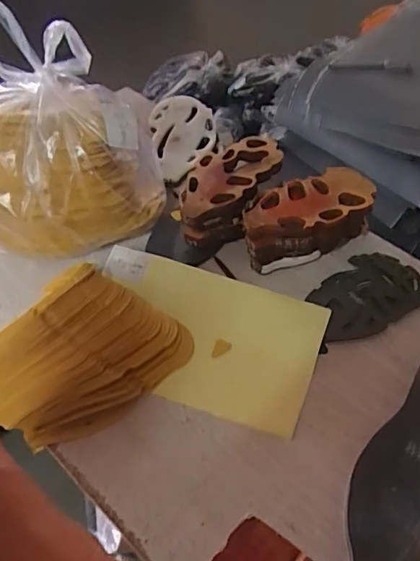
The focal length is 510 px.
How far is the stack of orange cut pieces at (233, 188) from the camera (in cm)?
84.7
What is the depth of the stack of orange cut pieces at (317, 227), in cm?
81.7
